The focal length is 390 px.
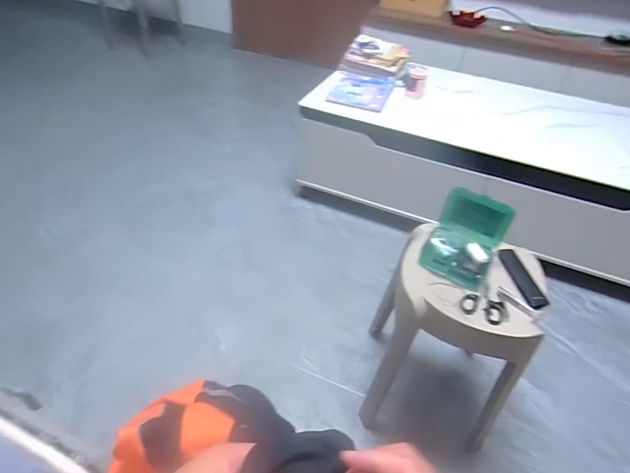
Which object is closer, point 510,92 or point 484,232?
point 484,232

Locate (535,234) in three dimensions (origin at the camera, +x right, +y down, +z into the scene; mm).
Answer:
(816, -8, 1462)

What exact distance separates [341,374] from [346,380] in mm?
22

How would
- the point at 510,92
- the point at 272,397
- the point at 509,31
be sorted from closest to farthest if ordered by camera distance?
the point at 272,397 < the point at 510,92 < the point at 509,31

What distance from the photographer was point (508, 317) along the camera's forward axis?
71.6 cm

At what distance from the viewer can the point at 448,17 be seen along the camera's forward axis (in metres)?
2.244

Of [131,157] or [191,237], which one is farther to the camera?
[131,157]

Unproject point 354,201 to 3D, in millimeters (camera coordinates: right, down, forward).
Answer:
(166, -145, 1648)

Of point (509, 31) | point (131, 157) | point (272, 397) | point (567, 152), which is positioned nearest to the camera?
point (272, 397)

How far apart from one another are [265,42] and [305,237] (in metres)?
1.524

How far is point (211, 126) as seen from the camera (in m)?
2.136

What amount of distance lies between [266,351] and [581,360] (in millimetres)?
1262

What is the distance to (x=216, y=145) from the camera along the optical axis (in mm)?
1977

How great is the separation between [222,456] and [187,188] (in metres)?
1.550

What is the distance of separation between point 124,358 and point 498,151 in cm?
141.1

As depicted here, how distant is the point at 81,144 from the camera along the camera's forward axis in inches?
74.46

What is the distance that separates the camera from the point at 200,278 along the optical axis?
1.325 meters

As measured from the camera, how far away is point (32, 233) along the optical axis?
4.711 ft

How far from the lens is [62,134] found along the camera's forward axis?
1926 millimetres

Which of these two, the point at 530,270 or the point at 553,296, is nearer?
the point at 530,270

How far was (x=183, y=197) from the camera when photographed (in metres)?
1.666

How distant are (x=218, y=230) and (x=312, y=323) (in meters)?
0.563

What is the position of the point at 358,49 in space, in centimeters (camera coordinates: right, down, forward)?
(18.4, -78.2, 165.5)
